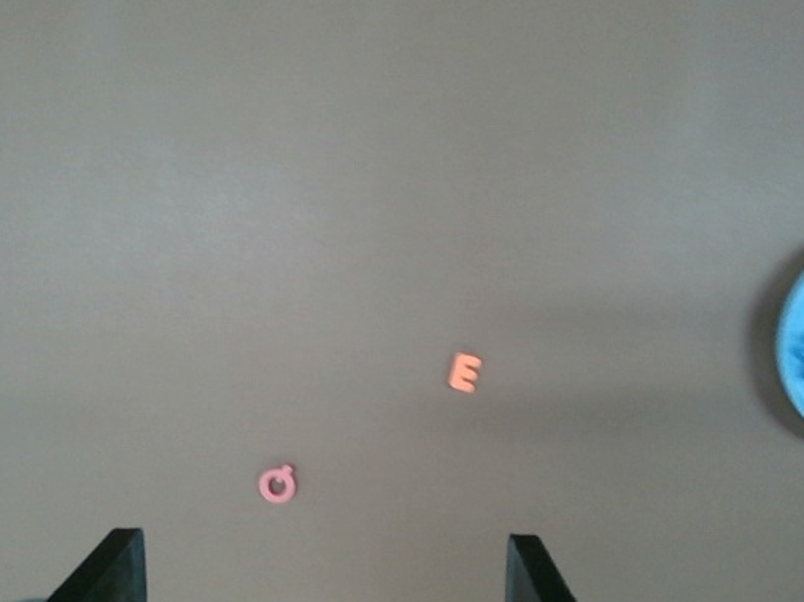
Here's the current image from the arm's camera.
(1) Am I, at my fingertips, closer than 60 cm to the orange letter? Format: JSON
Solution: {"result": true}
